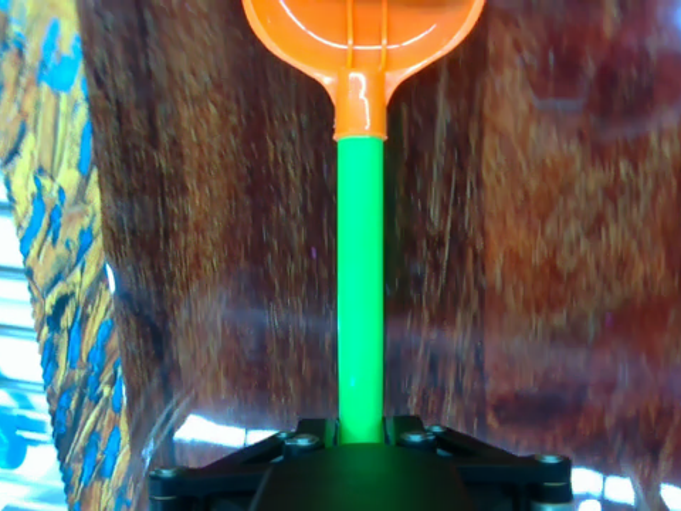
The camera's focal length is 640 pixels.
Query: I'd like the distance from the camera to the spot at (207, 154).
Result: 33.2cm
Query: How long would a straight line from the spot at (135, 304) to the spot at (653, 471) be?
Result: 31.5cm
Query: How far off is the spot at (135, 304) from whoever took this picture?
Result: 37.7cm
